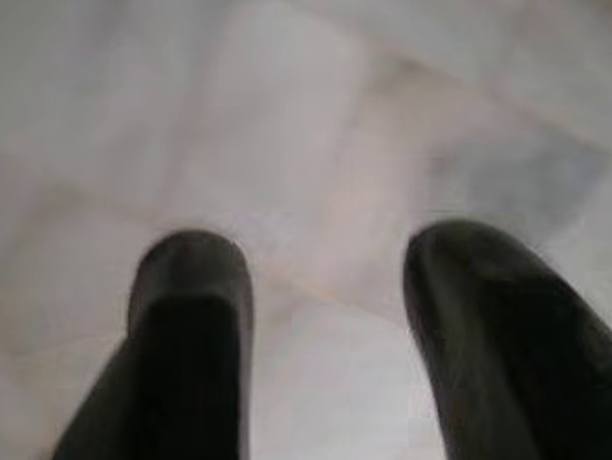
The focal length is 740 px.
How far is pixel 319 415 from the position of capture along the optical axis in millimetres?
682

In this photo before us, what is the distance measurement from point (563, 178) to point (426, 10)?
0.23 meters

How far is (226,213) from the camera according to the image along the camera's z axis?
69.0 cm

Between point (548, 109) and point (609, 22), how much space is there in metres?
0.13

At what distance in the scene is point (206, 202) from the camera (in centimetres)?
68.8

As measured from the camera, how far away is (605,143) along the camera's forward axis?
808mm

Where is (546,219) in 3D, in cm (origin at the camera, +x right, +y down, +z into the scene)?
(24.1, -1.0, 77.3)

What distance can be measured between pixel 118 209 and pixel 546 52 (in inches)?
18.94

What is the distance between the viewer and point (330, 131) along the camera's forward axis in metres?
0.73

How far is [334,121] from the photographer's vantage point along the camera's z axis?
2.411 ft

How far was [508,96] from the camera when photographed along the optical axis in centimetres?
79.3

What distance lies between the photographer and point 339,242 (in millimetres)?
707

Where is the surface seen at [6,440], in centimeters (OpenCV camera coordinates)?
(-26.2, 18.6, 62.3)

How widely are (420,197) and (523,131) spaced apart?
0.463 ft

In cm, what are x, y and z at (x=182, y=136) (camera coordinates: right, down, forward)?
(-11.9, -8.8, 69.9)

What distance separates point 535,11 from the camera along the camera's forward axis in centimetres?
81.9
